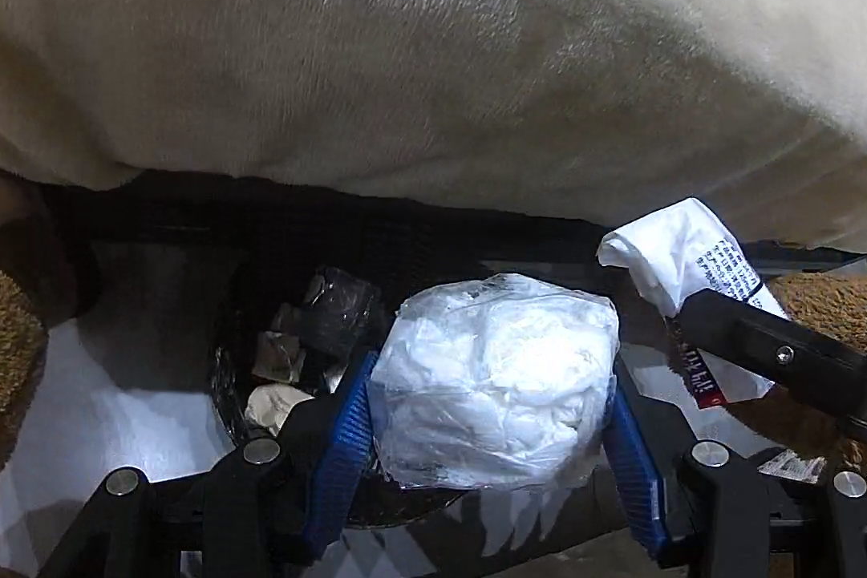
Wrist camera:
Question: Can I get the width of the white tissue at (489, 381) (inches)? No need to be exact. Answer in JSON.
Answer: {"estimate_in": 2}

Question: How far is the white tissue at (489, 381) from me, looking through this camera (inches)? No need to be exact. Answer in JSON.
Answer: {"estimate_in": 3}

